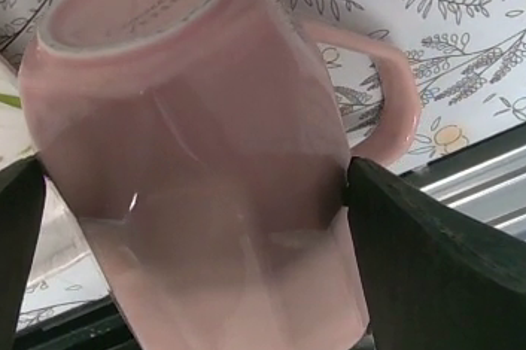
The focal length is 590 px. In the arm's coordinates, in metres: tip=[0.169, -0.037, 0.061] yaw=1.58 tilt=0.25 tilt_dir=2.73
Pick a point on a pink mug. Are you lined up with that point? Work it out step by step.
Pink mug: pixel (185, 119)
Spot straight below the gripper: (194, 171)
Offset right in the image: about -0.003 m
Offset up in the image: about 0.030 m
Image right, in the arm's axes = (cos(yaw), sin(yaw)) = (cos(1.58), sin(1.58)) = (-0.009, 1.000)
Image up, in the arm's axes = (-sin(yaw), cos(yaw)) = (-1.000, -0.009)
Move = offset right * image right + offset up * image up = -0.003 * (-0.009, 1.000) + 0.030 * (-1.000, -0.009) = (-0.030, -0.003) m
Target = tip + move = (0.169, -0.037) + (-0.030, -0.003) = (0.139, -0.040) m
Distance to move = sqrt((-0.030)^2 + (-0.003)^2) = 0.030 m
Lined up (within 0.02 m)? 0.030 >= 0.02, so no
